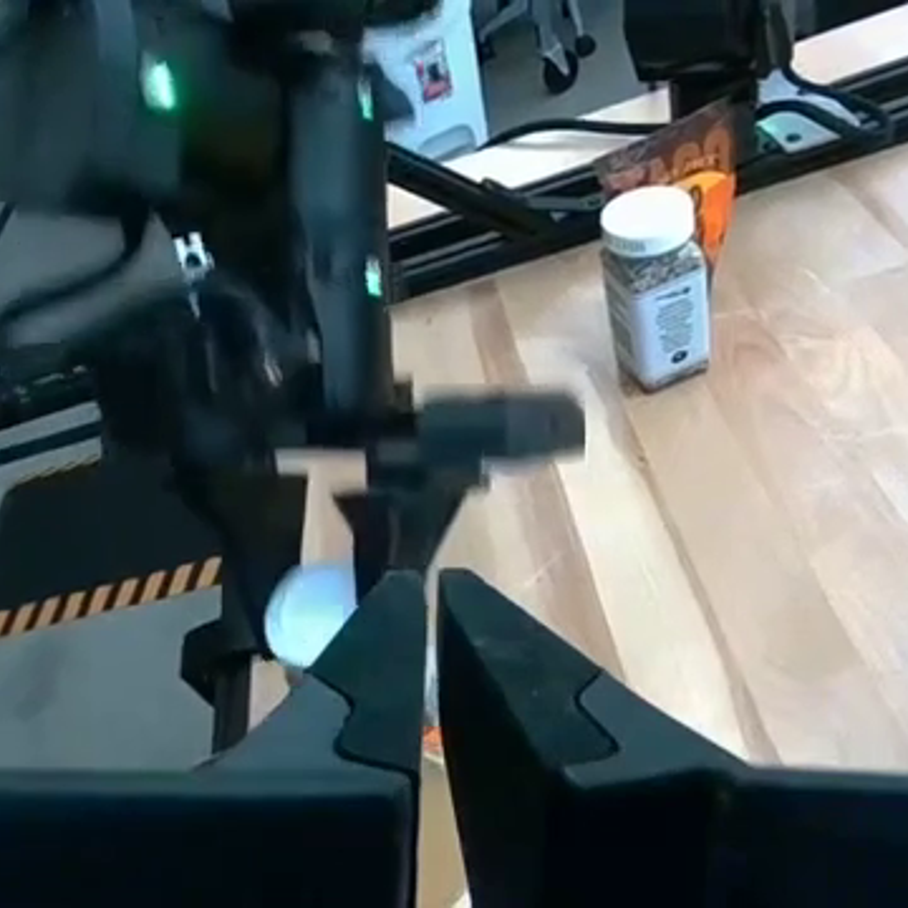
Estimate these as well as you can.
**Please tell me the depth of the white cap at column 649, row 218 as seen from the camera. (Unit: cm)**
The camera is 40.9 cm from the white cap at column 649, row 218.

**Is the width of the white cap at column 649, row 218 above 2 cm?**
Yes

